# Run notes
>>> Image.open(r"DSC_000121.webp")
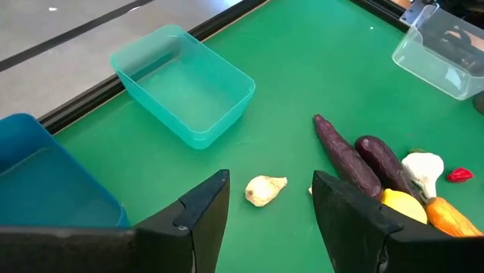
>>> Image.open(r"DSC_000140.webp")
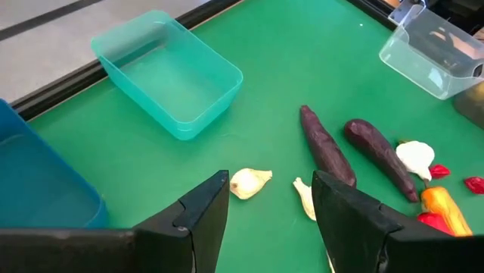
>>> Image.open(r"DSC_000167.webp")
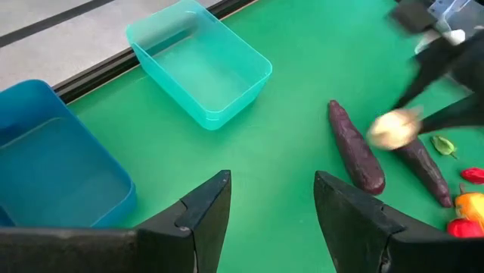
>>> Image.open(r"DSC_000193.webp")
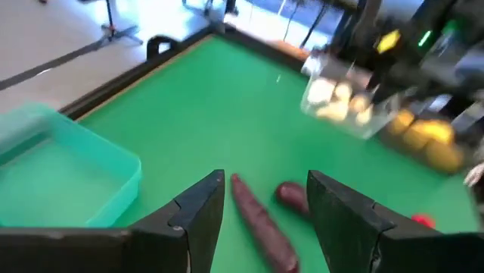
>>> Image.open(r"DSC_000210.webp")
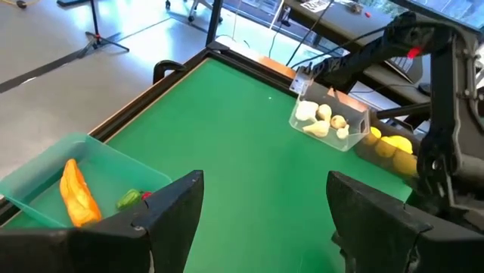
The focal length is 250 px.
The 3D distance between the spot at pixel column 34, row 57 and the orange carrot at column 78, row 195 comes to 186 cm.
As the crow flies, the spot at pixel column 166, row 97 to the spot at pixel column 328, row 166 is 43 cm.
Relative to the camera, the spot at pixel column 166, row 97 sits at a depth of 59 cm.
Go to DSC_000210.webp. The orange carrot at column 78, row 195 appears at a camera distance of 36 cm.
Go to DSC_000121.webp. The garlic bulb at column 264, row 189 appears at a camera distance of 31 cm.
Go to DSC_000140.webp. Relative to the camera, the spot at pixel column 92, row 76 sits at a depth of 35 cm.
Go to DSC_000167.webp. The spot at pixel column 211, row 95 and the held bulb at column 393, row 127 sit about 25 cm from each other.
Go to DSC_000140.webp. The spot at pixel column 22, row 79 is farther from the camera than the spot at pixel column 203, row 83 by 74 cm.
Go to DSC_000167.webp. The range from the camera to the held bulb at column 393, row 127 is 27 cm.
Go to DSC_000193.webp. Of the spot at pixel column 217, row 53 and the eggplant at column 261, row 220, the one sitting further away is the spot at pixel column 217, row 53.
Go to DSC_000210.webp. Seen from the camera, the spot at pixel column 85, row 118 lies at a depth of 144 cm.
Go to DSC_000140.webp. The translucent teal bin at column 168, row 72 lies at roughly 40 cm from the camera.
